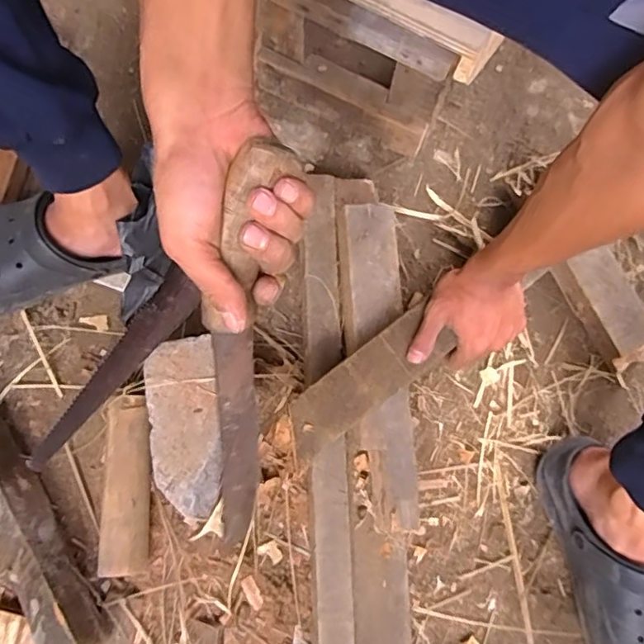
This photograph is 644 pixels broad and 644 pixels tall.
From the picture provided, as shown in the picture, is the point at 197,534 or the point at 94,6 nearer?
the point at 197,534

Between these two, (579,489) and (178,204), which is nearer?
(178,204)

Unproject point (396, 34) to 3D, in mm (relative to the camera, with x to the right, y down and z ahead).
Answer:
(74, -285, 563)

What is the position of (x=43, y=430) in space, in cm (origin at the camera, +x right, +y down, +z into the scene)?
(-32.2, 12.5, 65.6)

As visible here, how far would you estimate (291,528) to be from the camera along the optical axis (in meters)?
0.630

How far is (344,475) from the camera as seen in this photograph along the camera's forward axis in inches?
23.79

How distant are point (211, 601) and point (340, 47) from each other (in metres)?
0.719

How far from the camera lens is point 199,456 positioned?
58.5 centimetres

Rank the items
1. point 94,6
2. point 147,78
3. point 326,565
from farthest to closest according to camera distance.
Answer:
point 94,6, point 326,565, point 147,78

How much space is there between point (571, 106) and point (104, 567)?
807mm

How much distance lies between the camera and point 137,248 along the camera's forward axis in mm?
607

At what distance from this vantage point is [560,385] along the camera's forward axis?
2.278ft

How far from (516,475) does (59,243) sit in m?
0.574

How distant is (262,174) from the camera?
308 mm

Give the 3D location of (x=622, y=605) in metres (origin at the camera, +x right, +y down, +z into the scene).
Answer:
(0.296, 0.280, 0.561)

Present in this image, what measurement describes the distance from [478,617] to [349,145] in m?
0.589

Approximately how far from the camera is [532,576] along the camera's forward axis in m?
0.638

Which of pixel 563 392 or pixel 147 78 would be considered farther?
pixel 563 392

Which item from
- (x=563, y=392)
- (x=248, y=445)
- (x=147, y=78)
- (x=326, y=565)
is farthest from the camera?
(x=563, y=392)

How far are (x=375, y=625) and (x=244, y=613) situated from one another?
14.2cm

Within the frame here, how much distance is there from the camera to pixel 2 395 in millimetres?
658

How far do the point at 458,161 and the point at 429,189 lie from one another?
58 millimetres

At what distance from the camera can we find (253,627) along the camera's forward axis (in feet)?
2.012
